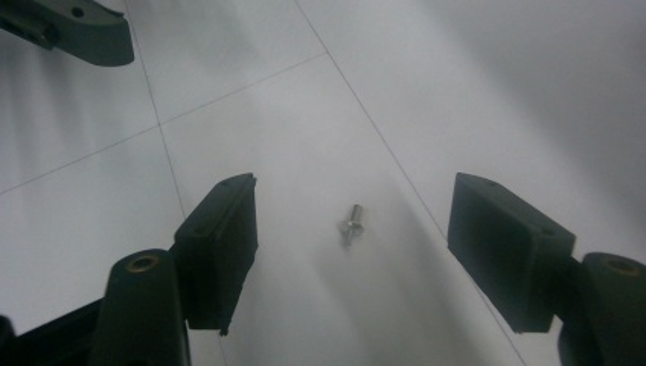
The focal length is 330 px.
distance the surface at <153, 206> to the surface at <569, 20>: 22 cm.
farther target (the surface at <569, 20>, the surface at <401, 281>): The surface at <569, 20>.
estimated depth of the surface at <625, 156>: 13 cm.
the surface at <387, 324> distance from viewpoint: 12 cm.
